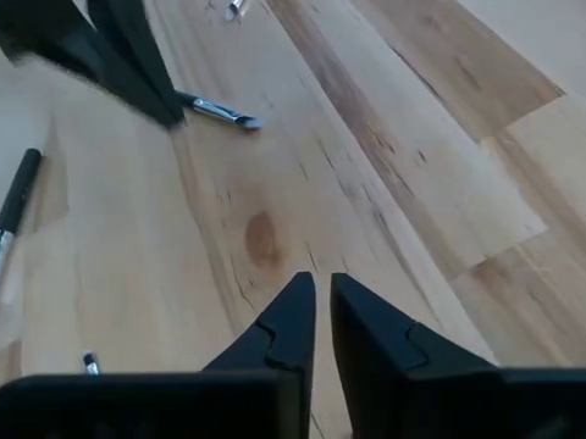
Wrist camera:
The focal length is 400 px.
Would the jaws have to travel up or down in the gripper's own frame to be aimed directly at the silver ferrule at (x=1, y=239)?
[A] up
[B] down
B
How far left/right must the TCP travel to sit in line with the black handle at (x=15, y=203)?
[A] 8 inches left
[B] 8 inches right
A
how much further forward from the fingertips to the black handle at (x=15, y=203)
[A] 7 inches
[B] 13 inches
A
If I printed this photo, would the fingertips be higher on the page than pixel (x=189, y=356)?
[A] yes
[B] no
A
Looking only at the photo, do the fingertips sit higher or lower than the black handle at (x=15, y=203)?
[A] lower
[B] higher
A
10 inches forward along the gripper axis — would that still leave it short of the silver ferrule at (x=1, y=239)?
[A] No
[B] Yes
A
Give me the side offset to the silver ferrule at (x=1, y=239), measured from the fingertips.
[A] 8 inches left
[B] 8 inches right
A
